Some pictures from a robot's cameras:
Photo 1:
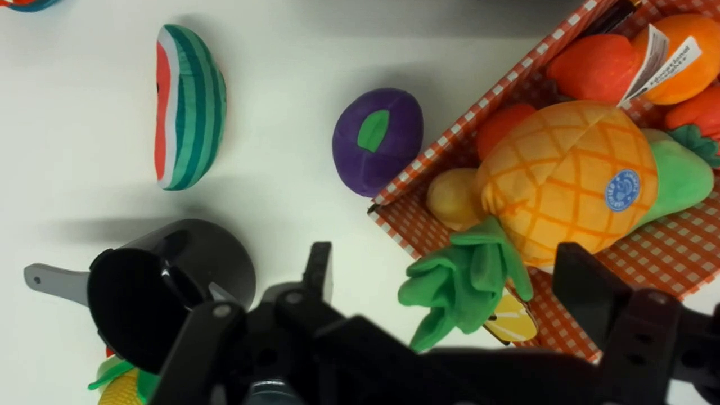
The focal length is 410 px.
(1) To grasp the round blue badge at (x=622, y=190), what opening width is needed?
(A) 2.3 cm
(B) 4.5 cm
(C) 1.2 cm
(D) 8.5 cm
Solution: A
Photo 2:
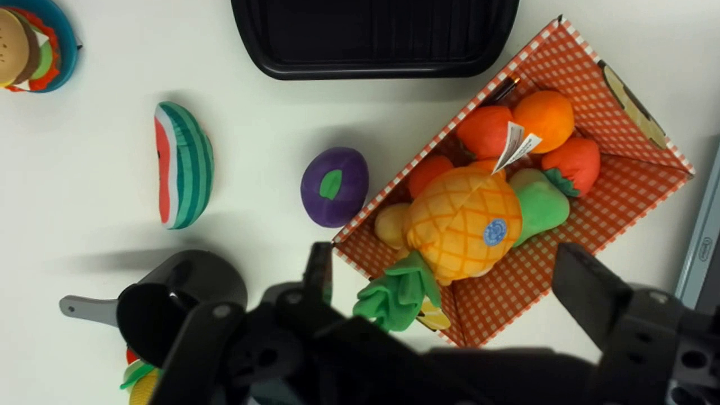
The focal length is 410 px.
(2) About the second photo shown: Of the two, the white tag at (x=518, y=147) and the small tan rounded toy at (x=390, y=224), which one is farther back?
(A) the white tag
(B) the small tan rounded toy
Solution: B
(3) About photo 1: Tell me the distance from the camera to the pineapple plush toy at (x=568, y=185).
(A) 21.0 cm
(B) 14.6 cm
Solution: A
